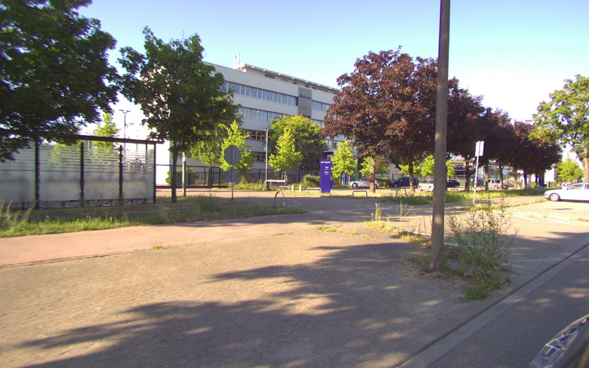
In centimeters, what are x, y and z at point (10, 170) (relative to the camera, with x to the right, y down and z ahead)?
(-1091, -51, 1254)

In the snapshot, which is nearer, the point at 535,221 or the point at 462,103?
the point at 535,221

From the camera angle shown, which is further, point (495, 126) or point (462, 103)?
point (495, 126)

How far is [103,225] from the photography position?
7911 mm

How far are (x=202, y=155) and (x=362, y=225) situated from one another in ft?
130

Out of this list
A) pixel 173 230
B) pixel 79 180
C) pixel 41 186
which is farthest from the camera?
pixel 79 180

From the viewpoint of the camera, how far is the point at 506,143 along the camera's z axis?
41.4m

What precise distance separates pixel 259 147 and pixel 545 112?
40661mm

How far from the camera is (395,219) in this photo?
10.9 metres

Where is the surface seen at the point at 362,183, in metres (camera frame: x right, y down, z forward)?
(9.52, -0.05, 45.98)

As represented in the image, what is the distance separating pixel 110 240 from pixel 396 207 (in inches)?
453

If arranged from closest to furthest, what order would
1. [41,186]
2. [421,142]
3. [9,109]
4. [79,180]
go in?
[9,109] < [41,186] < [79,180] < [421,142]

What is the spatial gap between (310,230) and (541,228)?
25.0 feet

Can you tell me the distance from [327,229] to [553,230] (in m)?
7.19

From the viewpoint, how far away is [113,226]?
798 centimetres

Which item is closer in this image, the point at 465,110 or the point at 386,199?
the point at 386,199

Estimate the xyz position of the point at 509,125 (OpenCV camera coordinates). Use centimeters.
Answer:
(2772, -733, 4224)

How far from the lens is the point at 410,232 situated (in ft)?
26.6

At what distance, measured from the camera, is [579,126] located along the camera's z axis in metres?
27.7

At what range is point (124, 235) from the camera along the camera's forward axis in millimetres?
7093

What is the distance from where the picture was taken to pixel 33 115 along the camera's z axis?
1074 centimetres

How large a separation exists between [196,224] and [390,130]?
723 inches

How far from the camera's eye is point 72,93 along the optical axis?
12.4 m
